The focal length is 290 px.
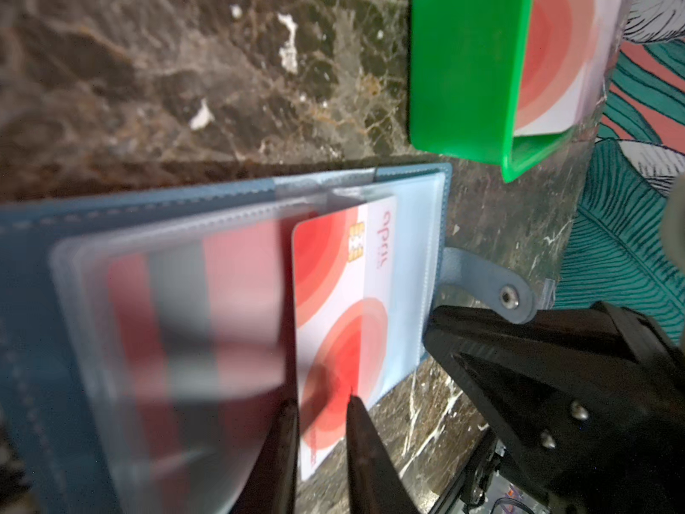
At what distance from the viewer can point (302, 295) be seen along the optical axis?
85mm

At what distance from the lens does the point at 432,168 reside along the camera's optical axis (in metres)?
0.136

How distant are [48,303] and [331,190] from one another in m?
0.073

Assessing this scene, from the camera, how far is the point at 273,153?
77mm

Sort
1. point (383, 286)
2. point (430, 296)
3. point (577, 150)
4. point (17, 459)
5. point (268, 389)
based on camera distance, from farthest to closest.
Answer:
1. point (577, 150)
2. point (430, 296)
3. point (383, 286)
4. point (268, 389)
5. point (17, 459)

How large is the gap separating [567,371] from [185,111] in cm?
14.5

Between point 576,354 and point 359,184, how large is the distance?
104mm

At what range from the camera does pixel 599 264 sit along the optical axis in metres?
0.554

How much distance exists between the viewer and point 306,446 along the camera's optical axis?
0.102 meters

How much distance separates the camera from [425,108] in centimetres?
10.8

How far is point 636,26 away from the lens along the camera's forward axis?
0.484 meters

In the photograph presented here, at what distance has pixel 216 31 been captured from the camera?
0.060 metres

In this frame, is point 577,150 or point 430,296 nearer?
point 430,296

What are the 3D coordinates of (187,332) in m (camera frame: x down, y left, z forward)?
(0.017, 0.038, 0.067)

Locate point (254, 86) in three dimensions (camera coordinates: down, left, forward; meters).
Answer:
(-0.040, 0.022, 0.069)

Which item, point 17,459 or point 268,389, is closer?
point 17,459

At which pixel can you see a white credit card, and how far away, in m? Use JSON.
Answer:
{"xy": [343, 303], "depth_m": 0.100}

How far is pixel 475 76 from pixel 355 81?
3.6 centimetres
